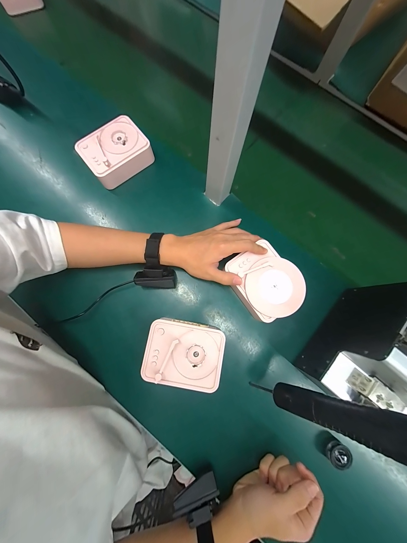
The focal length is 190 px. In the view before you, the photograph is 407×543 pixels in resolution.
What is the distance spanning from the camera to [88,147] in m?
0.370

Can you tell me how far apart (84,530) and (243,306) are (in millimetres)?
320

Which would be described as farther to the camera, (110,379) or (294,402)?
(110,379)

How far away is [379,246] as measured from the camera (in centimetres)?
42.4

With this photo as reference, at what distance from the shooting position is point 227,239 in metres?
0.331

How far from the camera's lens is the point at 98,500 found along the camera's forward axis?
19.3cm

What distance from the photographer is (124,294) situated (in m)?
0.373

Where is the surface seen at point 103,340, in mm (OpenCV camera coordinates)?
(-186, 129, 355)

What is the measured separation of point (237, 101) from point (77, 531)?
436mm

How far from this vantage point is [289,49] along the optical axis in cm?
52.5

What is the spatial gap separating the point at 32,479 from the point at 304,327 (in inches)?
15.63

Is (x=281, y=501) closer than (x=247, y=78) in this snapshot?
No

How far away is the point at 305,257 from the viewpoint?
15.56 inches

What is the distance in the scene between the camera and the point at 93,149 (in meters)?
0.371

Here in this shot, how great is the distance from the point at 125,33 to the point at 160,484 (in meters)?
1.097

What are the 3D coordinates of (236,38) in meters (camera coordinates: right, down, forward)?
(0.028, -0.201, 0.165)

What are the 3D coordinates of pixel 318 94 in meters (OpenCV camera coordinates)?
(0.294, -0.451, 0.487)

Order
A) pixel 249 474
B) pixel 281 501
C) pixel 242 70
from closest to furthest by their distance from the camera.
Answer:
pixel 242 70
pixel 281 501
pixel 249 474

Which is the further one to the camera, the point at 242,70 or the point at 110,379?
the point at 110,379

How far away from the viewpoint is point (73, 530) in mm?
160

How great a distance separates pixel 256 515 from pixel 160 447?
24.3 cm

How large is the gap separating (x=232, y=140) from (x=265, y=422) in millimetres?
465

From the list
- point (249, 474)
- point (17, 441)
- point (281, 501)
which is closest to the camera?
point (17, 441)
